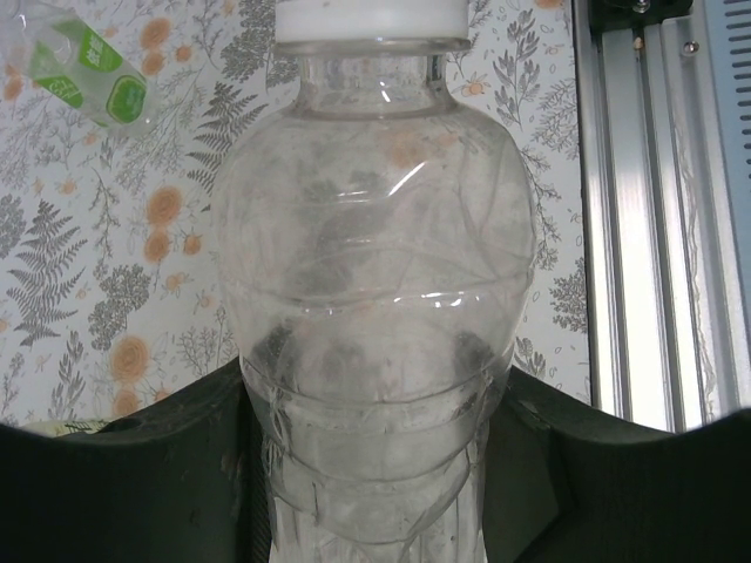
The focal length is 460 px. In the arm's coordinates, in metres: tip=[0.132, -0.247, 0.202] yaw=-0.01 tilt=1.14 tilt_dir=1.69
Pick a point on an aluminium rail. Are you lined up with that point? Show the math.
Aluminium rail: at (657, 235)
Going straight down, the gripper lands at: (454, 375)
Gap right in the picture ~ 0.144 m
Gap up in the picture ~ 0.093 m
Picture right, in the arm's axes = (cos(yaw), sin(yaw)) = (cos(-0.01), sin(-0.01)) = (1.000, -0.010)
Picture up, in the arm's axes = (-sin(yaw), cos(yaw)) = (0.010, 1.000)
Move = gap right * picture right + gap up * picture up = 0.144 * (1.000, -0.010) + 0.093 * (0.010, 1.000) = (0.145, 0.092) m
Target = tip + move = (0.132, -0.247) + (0.145, 0.092) = (0.277, -0.155) m
Length of the move = sqrt(0.145**2 + 0.092**2) = 0.172 m
Lined up (within 0.02 m)? 0.172 >= 0.02, so no
